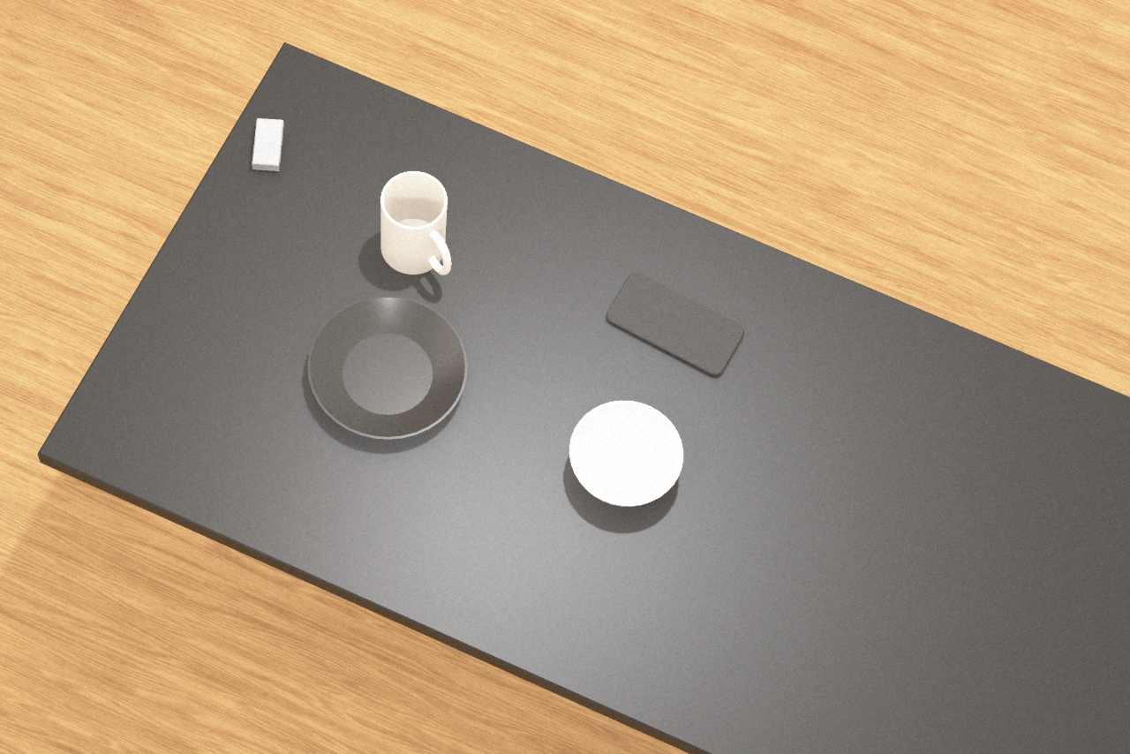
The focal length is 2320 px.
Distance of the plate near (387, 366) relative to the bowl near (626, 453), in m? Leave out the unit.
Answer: 0.30
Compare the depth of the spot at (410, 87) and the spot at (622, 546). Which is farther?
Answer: spot at (410, 87)
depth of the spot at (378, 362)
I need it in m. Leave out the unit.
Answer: 2.77
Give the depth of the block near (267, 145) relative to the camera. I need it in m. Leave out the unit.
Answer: 2.87
